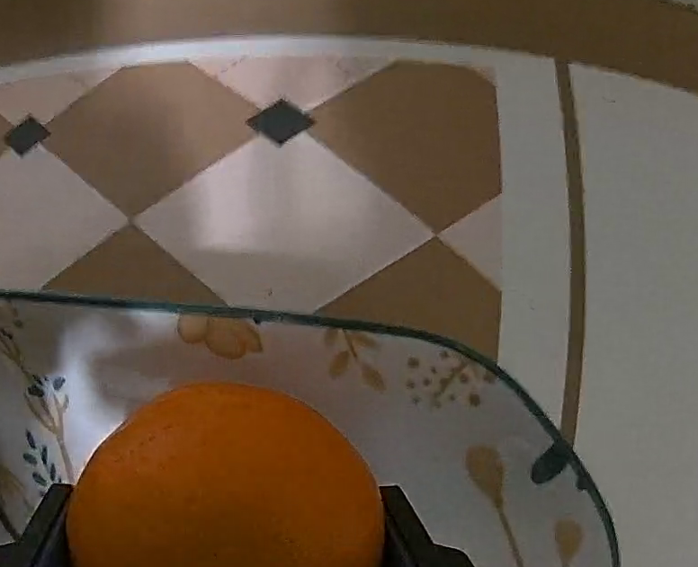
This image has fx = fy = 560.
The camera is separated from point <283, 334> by 4.5 inches.
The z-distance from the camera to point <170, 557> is 3.0 inches.
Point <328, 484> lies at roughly 3.4 inches from the camera.
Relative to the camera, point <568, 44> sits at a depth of 6.0 inches.
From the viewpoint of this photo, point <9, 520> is 5.0 inches away.
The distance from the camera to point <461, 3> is 6.1 inches.
